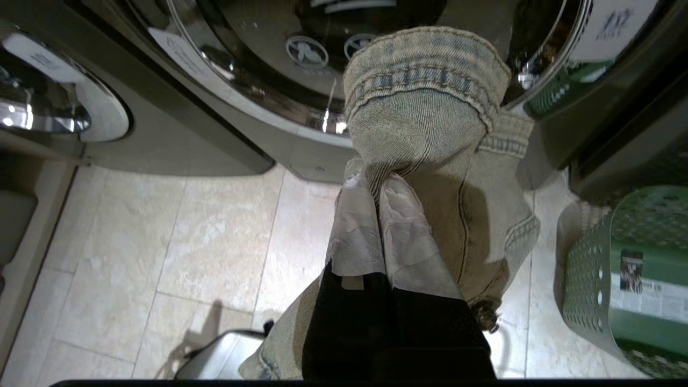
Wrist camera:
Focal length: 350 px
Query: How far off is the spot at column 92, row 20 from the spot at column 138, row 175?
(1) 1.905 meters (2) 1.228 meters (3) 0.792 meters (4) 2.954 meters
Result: 3
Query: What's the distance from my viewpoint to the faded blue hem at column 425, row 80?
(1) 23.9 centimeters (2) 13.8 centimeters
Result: 2
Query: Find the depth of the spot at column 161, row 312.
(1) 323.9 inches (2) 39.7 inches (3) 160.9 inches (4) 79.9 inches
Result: 2
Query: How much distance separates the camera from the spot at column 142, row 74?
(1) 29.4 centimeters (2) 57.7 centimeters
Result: 2
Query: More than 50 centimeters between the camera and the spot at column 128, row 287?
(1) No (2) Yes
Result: 2
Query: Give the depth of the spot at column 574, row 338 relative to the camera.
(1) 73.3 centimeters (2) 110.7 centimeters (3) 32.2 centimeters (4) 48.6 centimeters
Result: 1
